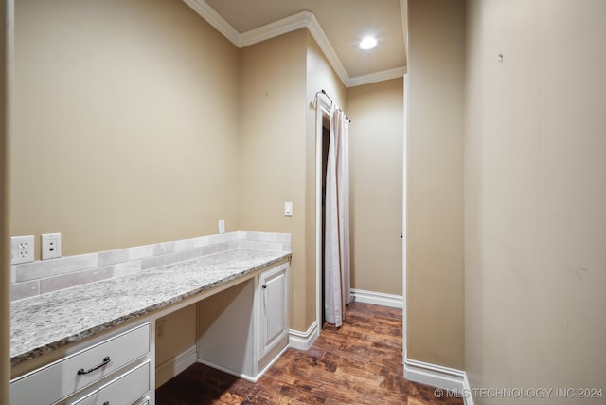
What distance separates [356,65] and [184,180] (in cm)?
242

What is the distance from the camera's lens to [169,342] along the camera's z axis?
5.80 ft

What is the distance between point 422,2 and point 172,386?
10.5 feet

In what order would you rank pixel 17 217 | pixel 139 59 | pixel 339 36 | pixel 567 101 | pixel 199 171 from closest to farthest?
pixel 567 101, pixel 17 217, pixel 139 59, pixel 199 171, pixel 339 36

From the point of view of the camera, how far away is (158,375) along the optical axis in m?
1.68

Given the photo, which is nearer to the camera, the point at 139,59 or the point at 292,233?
the point at 139,59

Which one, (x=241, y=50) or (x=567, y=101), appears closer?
(x=567, y=101)

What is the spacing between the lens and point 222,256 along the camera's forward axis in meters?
2.04

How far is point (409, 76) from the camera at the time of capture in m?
1.73

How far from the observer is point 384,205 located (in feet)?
10.2

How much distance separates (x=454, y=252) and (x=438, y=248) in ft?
0.29

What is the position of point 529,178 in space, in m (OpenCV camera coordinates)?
(0.66, -0.07, 0.70)

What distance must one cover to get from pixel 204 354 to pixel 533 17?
8.46ft

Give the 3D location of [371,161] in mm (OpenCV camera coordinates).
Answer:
(899, -533, 3168)

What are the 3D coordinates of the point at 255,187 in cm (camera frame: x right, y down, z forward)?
(-46, -15, 233)

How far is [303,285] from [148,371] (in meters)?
1.29

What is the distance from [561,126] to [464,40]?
144 centimetres

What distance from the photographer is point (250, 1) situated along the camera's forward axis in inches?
76.5

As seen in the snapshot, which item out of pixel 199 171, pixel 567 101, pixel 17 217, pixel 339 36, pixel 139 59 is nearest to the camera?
pixel 567 101

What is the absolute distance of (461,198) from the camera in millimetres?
1597

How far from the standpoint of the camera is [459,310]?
5.22ft

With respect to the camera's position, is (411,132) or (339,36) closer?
(411,132)

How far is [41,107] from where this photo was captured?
3.77ft
